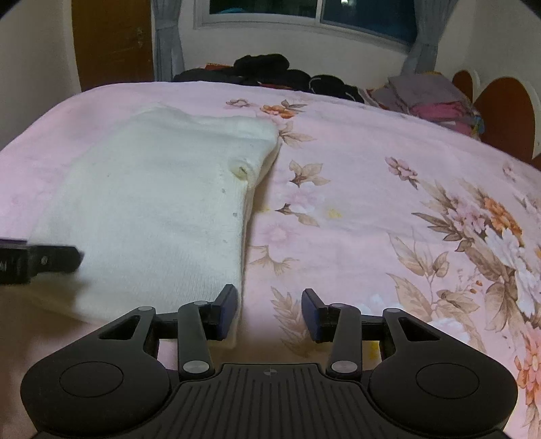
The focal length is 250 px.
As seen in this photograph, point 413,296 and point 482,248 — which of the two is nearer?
point 413,296

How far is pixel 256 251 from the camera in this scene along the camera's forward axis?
18.7cm

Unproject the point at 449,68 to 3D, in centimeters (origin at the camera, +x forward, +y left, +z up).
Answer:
(129.7, -145.5, 132.7)

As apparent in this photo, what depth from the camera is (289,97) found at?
0.42 metres

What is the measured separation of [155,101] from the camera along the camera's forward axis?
376mm

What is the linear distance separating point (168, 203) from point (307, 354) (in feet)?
0.45

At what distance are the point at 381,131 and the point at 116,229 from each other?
0.40 meters

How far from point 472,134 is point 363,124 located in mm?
1336

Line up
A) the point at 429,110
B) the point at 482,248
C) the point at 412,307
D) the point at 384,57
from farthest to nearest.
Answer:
1. the point at 384,57
2. the point at 429,110
3. the point at 482,248
4. the point at 412,307

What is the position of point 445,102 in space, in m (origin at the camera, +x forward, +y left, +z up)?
(1.050, -1.029, 0.765)

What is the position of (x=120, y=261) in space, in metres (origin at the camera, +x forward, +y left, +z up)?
(0.143, 0.096, -0.018)

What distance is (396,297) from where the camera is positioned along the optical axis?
16.7 cm

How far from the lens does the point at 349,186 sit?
0.25 metres

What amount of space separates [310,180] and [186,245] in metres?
0.15

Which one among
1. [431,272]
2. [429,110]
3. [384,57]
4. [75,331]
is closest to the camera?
[75,331]

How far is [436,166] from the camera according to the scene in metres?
0.31

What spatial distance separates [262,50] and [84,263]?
6.337 ft

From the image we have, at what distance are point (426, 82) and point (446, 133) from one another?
1.26m

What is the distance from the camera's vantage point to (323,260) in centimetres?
18.6

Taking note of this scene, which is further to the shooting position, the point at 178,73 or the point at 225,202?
the point at 178,73

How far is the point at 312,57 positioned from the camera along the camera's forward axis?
1518 millimetres

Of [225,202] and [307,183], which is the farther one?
[307,183]

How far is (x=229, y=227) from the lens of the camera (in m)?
0.17
